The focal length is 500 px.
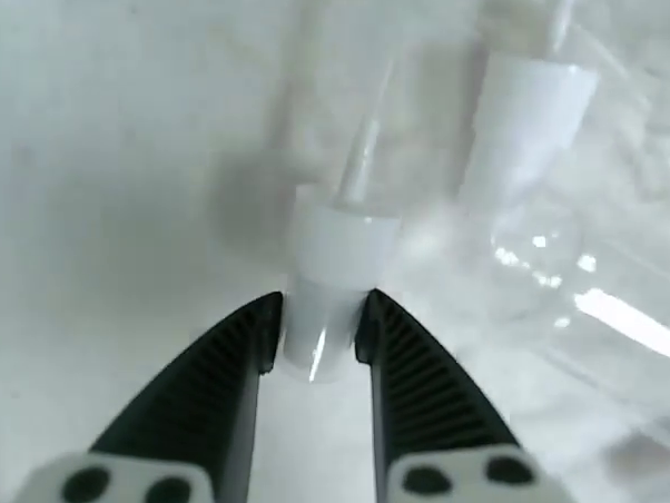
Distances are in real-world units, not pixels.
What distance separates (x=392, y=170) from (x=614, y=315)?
0.265 feet

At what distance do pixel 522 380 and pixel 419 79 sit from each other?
9.7 centimetres

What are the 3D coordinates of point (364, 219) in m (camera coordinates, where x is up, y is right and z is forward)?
(0.007, 0.007, 0.117)

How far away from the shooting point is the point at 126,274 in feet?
0.495

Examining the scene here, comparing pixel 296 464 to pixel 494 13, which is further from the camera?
pixel 296 464

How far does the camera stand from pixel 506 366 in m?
0.157

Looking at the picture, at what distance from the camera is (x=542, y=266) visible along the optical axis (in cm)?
14.8

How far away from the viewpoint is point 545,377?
15.7 cm

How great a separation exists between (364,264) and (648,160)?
0.085 meters

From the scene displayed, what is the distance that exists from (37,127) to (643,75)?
0.163 m

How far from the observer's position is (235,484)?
8.7 centimetres

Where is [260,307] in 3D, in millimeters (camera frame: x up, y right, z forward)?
(-14, -18, 125)

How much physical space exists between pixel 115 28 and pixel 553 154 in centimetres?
11.9

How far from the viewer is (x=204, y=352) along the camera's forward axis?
0.107 meters

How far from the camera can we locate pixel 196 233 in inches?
5.80

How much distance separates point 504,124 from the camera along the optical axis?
0.433ft

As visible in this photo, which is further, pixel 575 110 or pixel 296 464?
pixel 296 464

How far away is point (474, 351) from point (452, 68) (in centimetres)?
8.3

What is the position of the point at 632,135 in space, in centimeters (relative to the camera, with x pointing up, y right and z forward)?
(3.2, 8.1, 13.6)

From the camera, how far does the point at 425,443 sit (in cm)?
8.6
